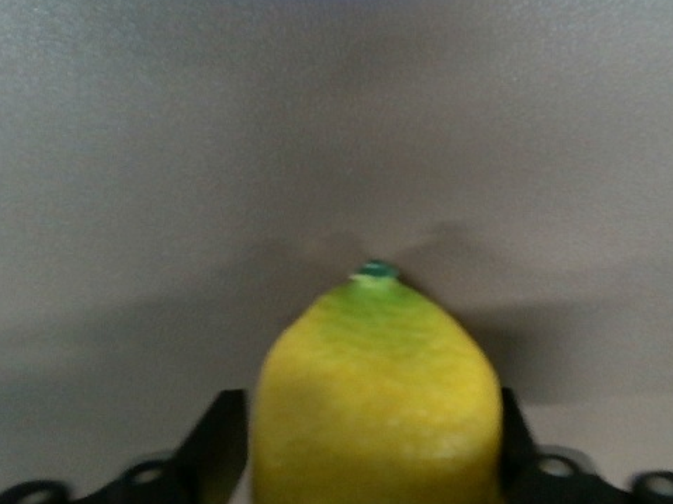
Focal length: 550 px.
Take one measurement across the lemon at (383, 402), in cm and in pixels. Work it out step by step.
Real size: about 5.9 cm
Edges: (253, 402), (500, 402)
Size in the image = 500 - 253 = 247 px
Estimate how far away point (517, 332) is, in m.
0.152
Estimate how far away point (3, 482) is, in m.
0.182
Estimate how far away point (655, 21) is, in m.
0.117
